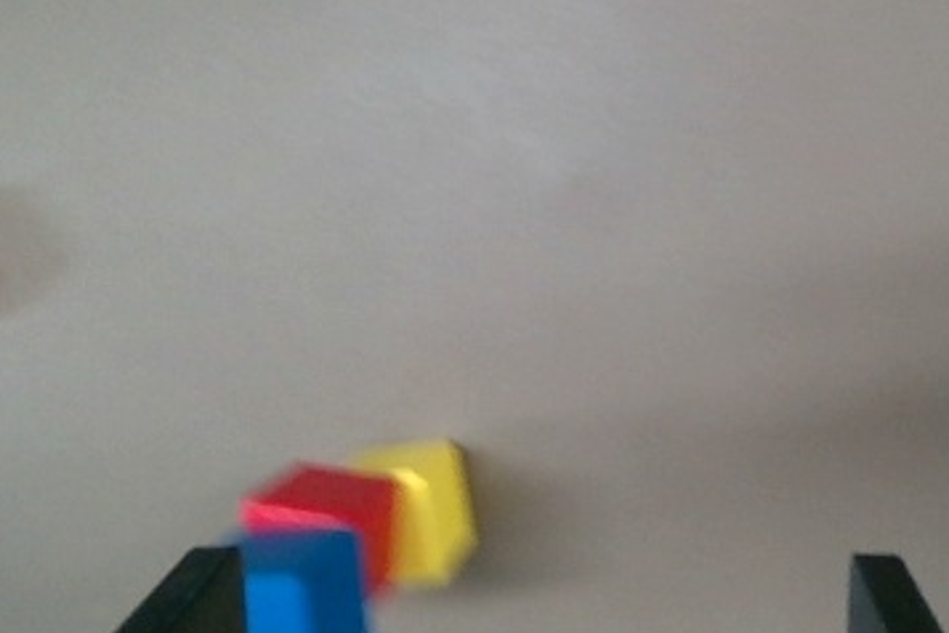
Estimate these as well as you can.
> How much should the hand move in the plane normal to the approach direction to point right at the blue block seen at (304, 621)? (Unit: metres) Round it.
Left by 0.10 m, then down by 0.11 m.
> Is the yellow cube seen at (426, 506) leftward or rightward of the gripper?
Left.
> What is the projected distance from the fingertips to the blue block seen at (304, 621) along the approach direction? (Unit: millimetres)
Approx. 186 mm.
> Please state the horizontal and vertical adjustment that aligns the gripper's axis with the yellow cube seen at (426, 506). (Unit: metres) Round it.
Left by 0.07 m, then down by 0.11 m.
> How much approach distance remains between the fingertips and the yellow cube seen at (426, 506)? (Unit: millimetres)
Approx. 280 mm.
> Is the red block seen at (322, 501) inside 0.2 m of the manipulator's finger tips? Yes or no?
No.
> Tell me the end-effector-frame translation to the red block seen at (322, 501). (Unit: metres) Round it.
Left by 0.11 m, then down by 0.09 m, then forward by 0.25 m.
